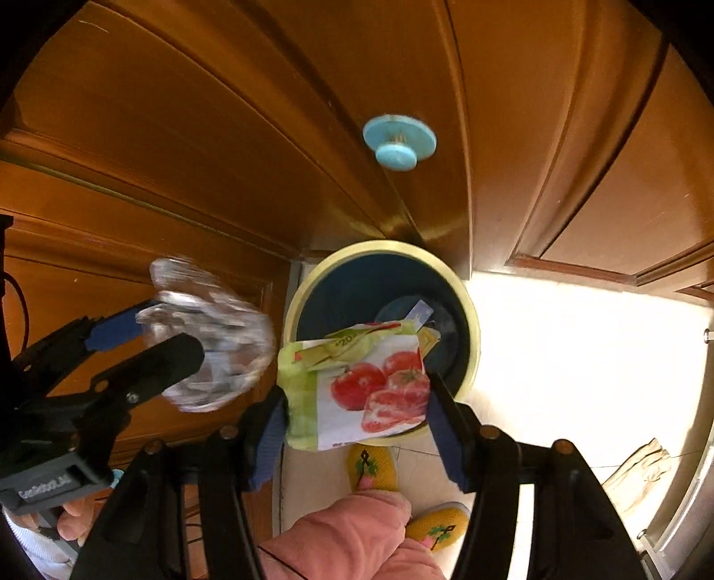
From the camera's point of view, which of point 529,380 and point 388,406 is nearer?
point 388,406

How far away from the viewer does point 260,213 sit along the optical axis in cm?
29.1

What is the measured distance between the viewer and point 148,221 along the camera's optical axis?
269 mm

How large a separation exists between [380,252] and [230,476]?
0.944 ft

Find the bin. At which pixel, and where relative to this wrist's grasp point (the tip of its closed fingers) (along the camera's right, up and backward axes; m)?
(383,246), offset (0.028, 0.105, -0.182)

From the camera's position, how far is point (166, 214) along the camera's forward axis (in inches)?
11.48

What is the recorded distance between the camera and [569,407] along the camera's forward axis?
385 millimetres

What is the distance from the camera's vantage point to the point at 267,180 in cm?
20.3

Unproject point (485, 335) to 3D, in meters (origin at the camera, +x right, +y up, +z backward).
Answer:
(0.234, -0.056, -0.465)

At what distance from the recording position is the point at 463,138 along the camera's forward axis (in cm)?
10.9

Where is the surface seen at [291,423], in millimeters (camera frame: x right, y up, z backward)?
(-29, -51, -108)

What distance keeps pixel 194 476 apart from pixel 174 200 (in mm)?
314

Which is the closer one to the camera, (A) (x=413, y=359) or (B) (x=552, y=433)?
(A) (x=413, y=359)

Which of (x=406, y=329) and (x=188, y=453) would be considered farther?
(x=406, y=329)

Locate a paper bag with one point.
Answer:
(638,473)

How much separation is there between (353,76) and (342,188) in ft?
0.41

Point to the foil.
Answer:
[209,338]

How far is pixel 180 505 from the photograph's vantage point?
0.05m

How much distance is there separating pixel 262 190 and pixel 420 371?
208 millimetres

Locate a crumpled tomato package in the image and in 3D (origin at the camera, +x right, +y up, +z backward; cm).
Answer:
(370, 393), at (0.5, -3.7, -11.2)

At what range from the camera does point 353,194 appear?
0.21 metres
